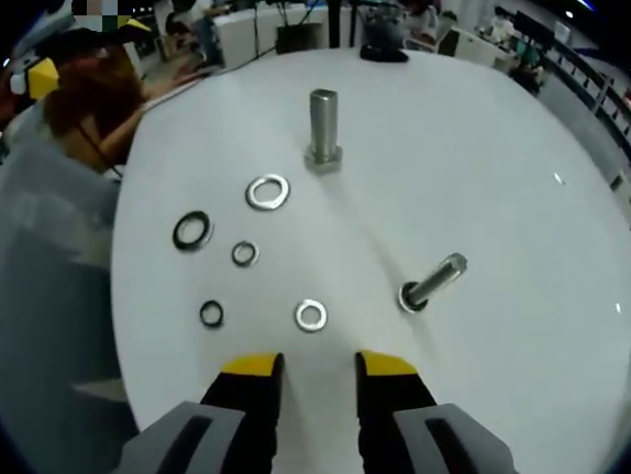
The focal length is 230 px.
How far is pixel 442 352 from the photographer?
117 mm

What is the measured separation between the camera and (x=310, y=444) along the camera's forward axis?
0.092 meters

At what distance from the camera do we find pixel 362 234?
158 millimetres

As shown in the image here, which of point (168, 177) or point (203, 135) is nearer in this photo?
point (168, 177)

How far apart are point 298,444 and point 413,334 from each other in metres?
0.095

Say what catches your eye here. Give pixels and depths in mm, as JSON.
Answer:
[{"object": "small bolt", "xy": [431, 283], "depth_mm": 103}, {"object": "small washer", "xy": [310, 313], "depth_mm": 132}]

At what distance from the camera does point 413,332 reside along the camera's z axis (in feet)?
0.408

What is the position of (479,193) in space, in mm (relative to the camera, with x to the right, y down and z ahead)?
(157, -44, 181)

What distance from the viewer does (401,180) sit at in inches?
7.23

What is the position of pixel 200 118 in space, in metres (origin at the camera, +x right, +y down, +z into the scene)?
(-0.149, -0.159, 0.252)

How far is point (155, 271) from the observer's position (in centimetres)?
14.8

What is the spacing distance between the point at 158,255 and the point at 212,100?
0.819 ft

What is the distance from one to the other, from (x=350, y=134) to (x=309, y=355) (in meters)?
0.198

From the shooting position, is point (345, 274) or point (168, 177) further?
point (168, 177)

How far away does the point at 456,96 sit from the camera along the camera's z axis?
0.962ft

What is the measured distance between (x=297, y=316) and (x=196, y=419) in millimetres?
88

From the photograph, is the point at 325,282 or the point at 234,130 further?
the point at 234,130

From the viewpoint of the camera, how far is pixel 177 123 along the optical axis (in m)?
0.254
